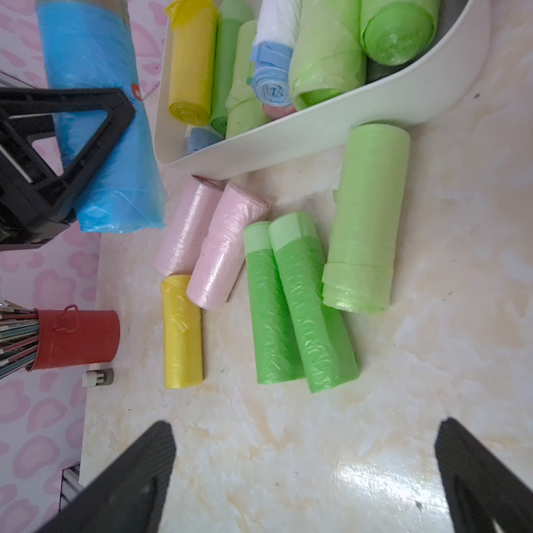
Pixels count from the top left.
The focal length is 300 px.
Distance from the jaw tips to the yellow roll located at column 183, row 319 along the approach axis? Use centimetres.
24.3

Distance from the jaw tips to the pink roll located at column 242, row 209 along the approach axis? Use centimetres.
24.8

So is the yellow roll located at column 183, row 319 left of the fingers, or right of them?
left

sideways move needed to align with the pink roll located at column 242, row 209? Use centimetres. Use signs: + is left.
6.3

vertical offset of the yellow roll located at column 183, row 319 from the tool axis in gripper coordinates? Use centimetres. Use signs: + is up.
-13.2

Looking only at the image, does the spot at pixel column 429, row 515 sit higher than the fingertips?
no

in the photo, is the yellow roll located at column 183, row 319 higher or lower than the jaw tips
higher

